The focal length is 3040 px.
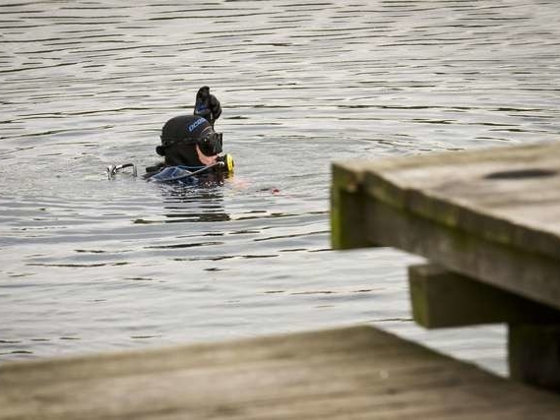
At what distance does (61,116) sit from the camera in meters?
34.4

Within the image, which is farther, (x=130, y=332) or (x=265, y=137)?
(x=265, y=137)

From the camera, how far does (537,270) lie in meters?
7.38

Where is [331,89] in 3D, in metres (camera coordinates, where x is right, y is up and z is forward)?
(0.62, 1.47, 37.00)

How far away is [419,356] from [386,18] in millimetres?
41844

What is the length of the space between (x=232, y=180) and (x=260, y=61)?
1663 centimetres

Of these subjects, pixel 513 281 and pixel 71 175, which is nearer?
pixel 513 281

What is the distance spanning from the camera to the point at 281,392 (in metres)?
8.09

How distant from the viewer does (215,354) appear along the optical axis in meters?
8.92

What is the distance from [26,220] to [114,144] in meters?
7.23

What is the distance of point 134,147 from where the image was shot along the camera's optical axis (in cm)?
3040

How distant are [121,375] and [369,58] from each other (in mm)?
33316

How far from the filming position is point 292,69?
4081cm

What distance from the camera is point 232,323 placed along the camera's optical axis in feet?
54.5

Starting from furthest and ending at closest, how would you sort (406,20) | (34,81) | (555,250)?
(406,20) > (34,81) > (555,250)

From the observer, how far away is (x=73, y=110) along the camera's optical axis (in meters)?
35.2

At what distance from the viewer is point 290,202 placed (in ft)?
78.9

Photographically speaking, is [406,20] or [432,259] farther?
[406,20]

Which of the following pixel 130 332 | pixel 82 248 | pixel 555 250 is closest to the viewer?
pixel 555 250

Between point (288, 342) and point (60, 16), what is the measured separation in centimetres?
4462

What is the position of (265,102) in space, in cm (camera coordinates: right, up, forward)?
(-17, 125, 3534)

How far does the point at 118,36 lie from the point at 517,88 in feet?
46.1

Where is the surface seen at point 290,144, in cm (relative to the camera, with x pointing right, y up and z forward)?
(10, 64, 2941)
